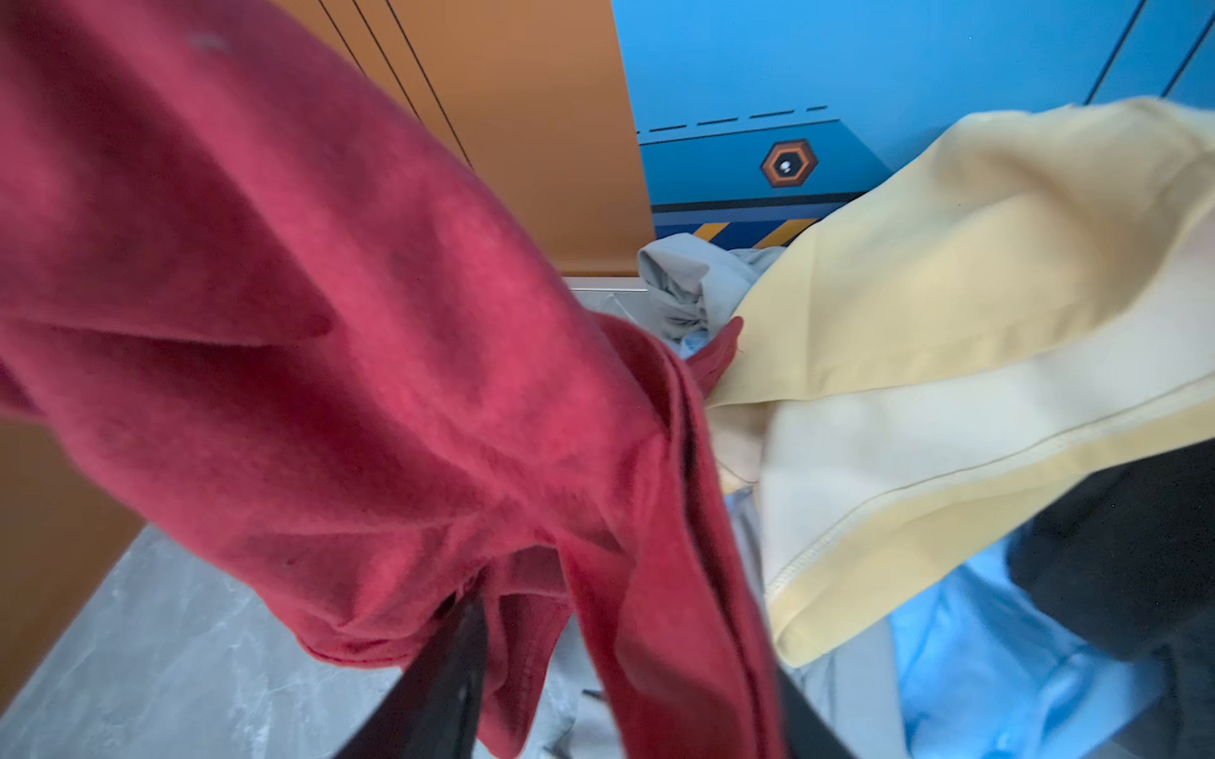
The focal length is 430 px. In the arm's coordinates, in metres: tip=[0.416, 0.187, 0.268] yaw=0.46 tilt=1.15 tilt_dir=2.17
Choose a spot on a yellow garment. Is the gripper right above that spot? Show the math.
Yellow garment: at (1022, 233)
Spot straight below the gripper: (696, 682)
Gap right in the picture ≈ 0.181 m
Gap up in the picture ≈ 0.139 m
Picture right, in the arm's axes = (cos(yaw), sin(yaw)) = (cos(0.46), sin(0.46)) = (0.896, 0.444)
Picture up, in the arm's axes = (-sin(yaw), cos(yaw)) = (-0.444, 0.896)
Move = gap right × picture right + gap up × picture up = 0.181 × (0.896, 0.444) + 0.139 × (-0.444, 0.896) = (0.100, 0.205) m
Target = tip + move = (0.416, 0.187) + (0.100, 0.205) = (0.516, 0.392) m
Length of the move = √(0.100² + 0.205²) = 0.228 m
Lined up (within 0.02 m)? 0.228 ≥ 0.02, so no
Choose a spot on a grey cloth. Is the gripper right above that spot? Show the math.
Grey cloth: at (698, 277)
Spot straight below the gripper: (696, 682)
Gap right in the picture ≈ 0.047 m
Gap up in the picture ≈ 0.237 m
Picture right, in the arm's axes = (cos(yaw), sin(yaw)) = (cos(0.46), sin(0.46)) = (0.896, 0.444)
Picture up, in the arm's axes = (-sin(yaw), cos(yaw)) = (-0.444, 0.896)
Move = gap right × picture right + gap up × picture up = 0.047 × (0.896, 0.444) + 0.237 × (-0.444, 0.896) = (-0.063, 0.233) m
Target = tip + move = (0.416, 0.187) + (-0.063, 0.233) = (0.353, 0.420) m
Length of the move = √((-0.063)² + 0.233²) = 0.241 m
Lined up (within 0.02 m)? 0.241 ≥ 0.02, so no
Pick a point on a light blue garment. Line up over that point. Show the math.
Light blue garment: at (1010, 691)
Spot straight below the gripper: (696, 682)
Gap right in the picture ≈ 0.161 m
Gap up in the picture ≈ -0.008 m
Picture right, in the arm's axes = (cos(yaw), sin(yaw)) = (cos(0.46), sin(0.46)) = (0.896, 0.444)
Picture up, in the arm's axes = (-sin(yaw), cos(yaw)) = (-0.444, 0.896)
Move = gap right × picture right + gap up × picture up = 0.161 × (0.896, 0.444) + (-0.008) × (-0.444, 0.896) = (0.148, 0.064) m
Target = tip + move = (0.416, 0.187) + (0.148, 0.064) = (0.564, 0.251) m
Length of the move = √(0.148² + 0.064²) = 0.161 m
Lined up already (within 0.02 m)? 0.161 ≥ 0.02, so no
